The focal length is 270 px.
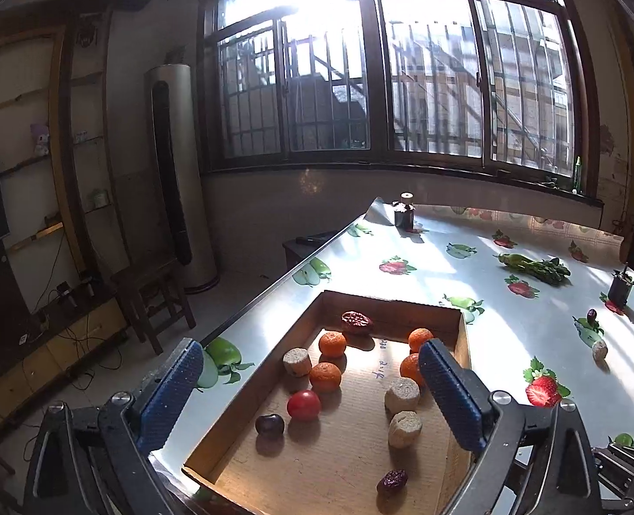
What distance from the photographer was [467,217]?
2.306 ft

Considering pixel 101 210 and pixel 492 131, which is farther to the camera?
pixel 101 210

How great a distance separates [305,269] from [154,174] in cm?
168.5

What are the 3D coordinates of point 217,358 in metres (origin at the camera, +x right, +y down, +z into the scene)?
(-0.121, 0.122, 0.295)

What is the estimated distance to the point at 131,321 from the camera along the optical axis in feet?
4.424

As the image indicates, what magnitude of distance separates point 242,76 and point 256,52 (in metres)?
0.227

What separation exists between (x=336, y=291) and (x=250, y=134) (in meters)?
1.905

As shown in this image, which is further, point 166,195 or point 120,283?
point 166,195

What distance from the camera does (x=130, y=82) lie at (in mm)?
1254

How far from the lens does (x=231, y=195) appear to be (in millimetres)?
1894

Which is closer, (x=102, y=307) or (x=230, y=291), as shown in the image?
(x=102, y=307)

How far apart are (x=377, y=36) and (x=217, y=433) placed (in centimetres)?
181.7

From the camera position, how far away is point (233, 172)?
182.1cm

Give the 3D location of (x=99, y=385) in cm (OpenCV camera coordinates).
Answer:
(-121.0, 71.0, 99.8)

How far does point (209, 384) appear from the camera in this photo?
0.264m

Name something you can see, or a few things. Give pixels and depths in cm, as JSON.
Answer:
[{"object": "shallow cardboard tray", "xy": [457, 320], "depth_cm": 31.7}, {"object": "dark jar", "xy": [403, 214], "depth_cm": 71.9}, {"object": "red tomato", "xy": [303, 405], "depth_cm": 22.2}, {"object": "dark plum", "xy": [269, 424], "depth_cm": 20.6}]

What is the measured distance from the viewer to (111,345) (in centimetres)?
130.6

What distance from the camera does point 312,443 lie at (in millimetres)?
203
